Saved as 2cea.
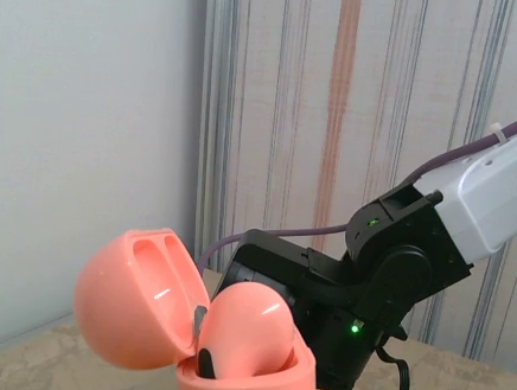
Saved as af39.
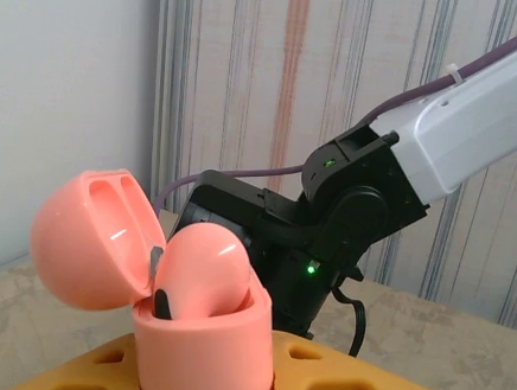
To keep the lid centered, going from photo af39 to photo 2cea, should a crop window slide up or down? Down.
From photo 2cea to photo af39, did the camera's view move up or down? Down.
